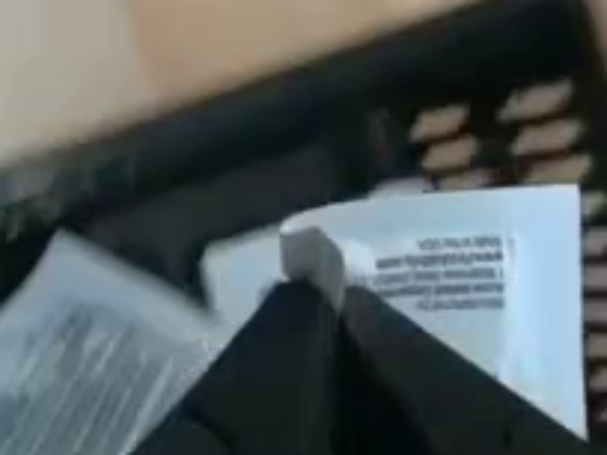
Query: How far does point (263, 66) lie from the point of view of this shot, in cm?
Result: 19.3 cm
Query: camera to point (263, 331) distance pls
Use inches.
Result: 3.6 in
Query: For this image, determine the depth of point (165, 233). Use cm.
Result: 17.8 cm
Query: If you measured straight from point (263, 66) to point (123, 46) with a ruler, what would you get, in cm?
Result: 2.9 cm
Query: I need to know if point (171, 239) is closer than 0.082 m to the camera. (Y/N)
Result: N
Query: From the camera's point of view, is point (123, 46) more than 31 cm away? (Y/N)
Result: N
